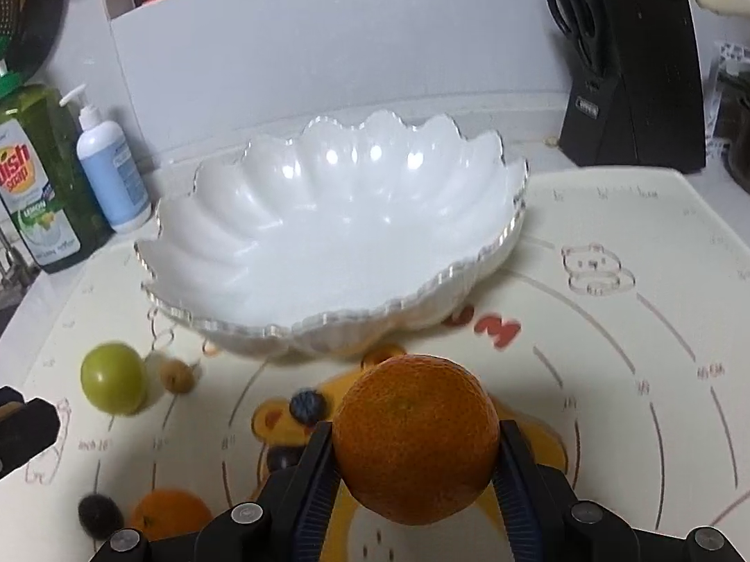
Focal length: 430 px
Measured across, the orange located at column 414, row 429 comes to 4 cm.
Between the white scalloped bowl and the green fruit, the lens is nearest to the green fruit.
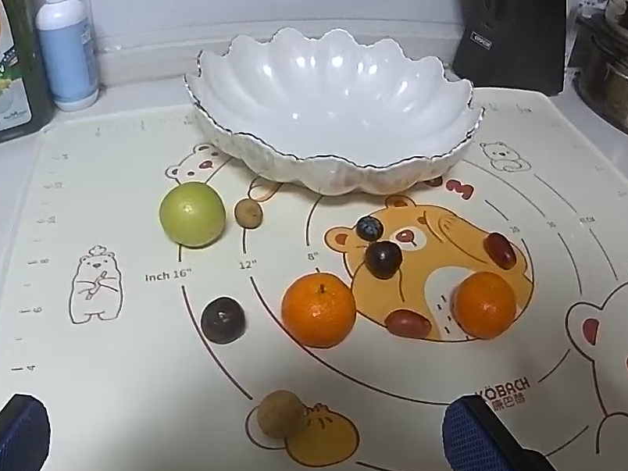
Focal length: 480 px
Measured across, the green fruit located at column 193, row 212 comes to 5 cm.
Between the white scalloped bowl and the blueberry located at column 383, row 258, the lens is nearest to the blueberry.
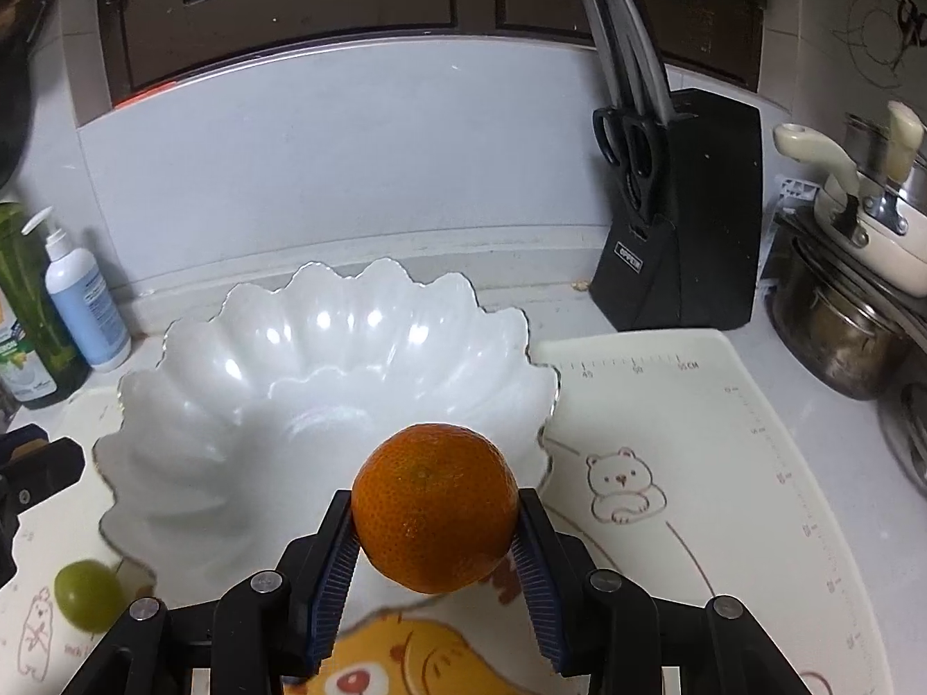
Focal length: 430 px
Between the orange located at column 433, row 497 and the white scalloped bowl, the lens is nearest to the orange.
